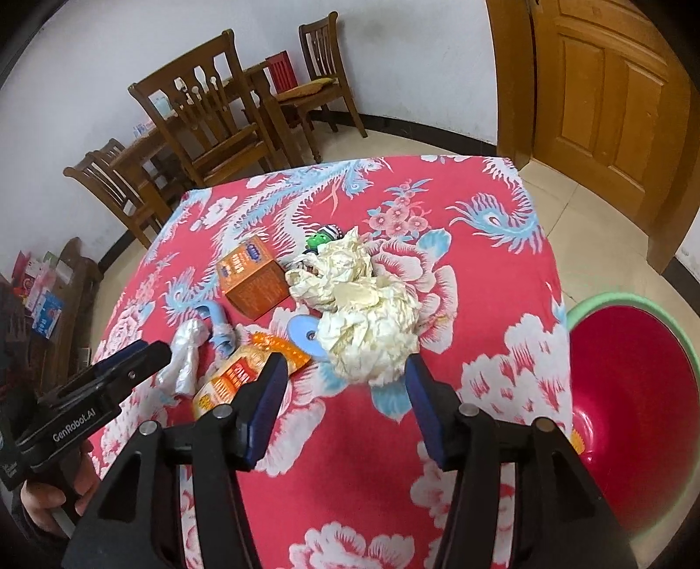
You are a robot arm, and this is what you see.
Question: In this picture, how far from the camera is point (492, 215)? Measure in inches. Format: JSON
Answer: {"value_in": 9}

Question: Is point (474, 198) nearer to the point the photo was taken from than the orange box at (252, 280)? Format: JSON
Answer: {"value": false}

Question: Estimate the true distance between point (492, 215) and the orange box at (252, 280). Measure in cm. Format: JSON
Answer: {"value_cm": 22}

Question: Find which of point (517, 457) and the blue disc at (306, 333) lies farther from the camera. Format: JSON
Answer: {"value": "blue disc at (306, 333)"}

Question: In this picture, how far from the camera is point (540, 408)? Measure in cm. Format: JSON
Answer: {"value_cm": 12}

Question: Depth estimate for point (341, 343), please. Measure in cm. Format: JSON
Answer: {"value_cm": 14}

